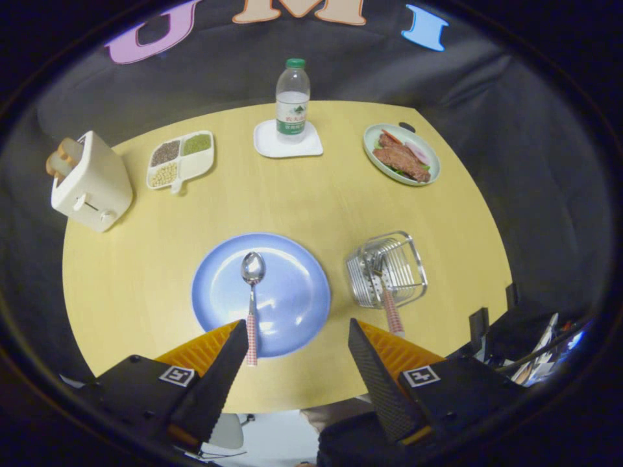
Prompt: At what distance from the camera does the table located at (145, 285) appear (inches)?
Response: 11.2

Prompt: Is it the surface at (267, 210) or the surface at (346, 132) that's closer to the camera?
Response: surface at (267, 210)

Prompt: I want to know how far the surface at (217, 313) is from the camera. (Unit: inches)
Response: 11.1

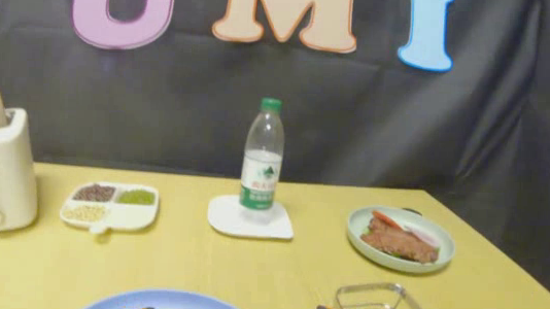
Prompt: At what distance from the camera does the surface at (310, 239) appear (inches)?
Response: 21.1

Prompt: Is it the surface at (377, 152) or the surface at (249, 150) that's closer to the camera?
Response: surface at (249, 150)

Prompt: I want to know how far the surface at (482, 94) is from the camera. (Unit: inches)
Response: 33.3

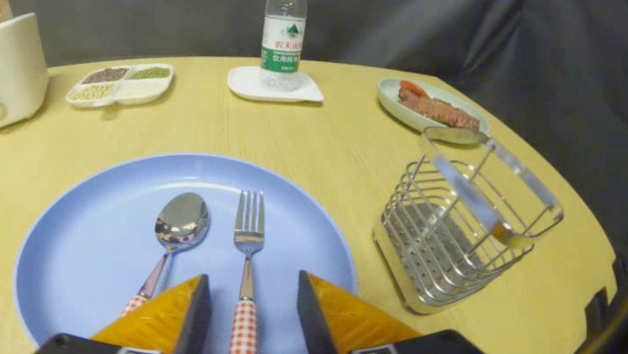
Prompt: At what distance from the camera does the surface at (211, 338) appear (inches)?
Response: 5.1

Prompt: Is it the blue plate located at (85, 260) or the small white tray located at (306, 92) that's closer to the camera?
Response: blue plate

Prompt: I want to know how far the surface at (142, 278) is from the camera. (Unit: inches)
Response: 5.9

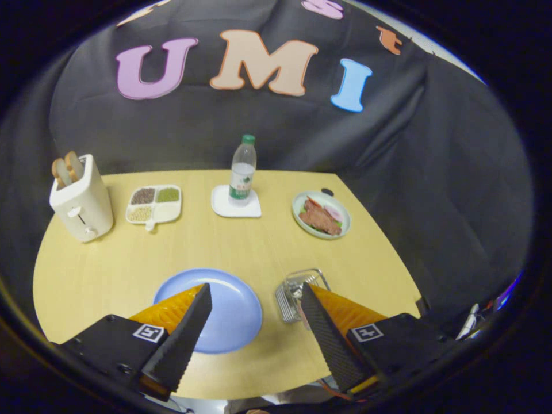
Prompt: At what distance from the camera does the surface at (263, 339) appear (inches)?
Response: 10.7

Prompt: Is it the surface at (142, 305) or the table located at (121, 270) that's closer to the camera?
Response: surface at (142, 305)

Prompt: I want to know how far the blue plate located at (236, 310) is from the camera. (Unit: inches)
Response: 12.0

